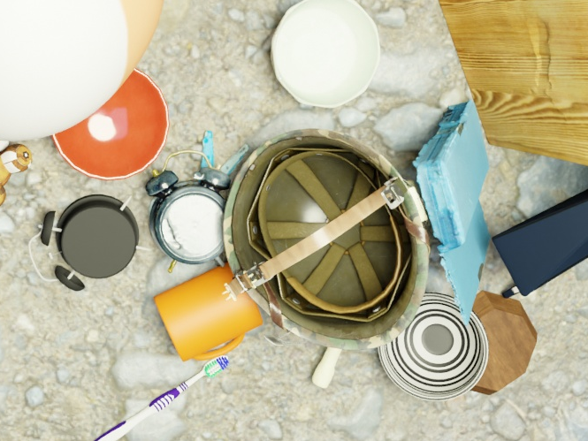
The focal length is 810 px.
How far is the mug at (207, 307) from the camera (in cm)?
88.9
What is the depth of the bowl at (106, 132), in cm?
84.6
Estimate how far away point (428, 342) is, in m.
0.901
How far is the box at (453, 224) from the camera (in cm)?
84.6
